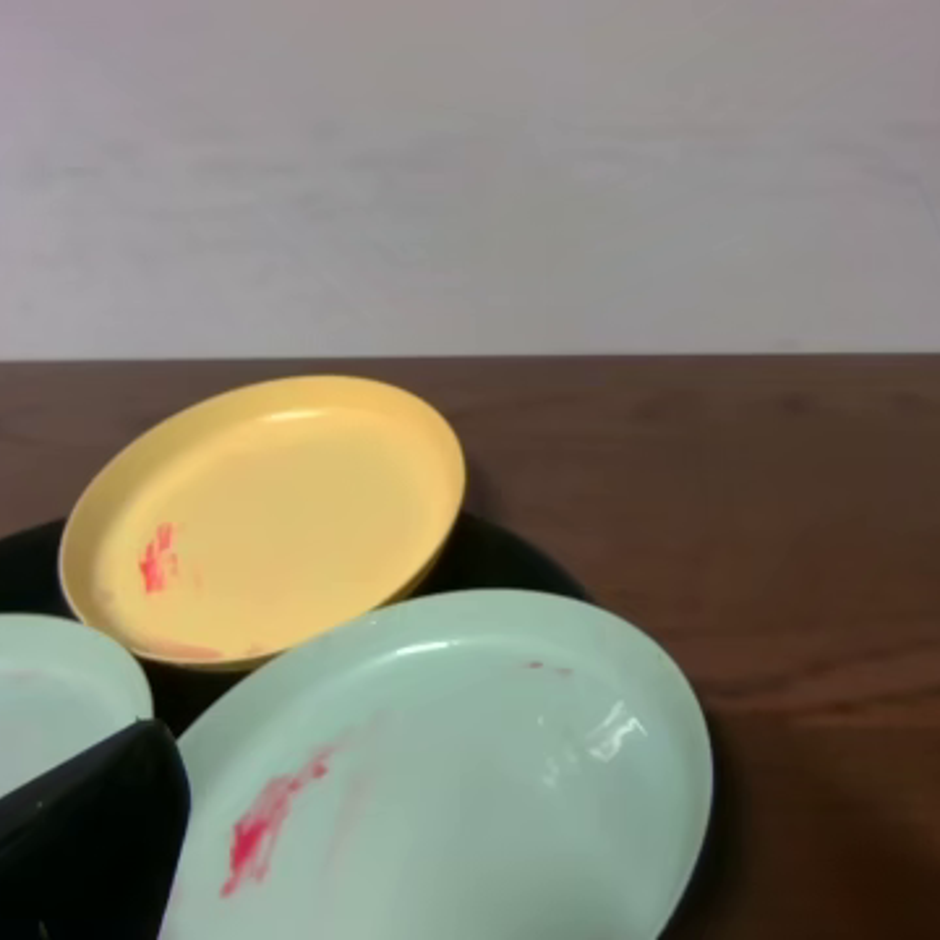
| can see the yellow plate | yes |
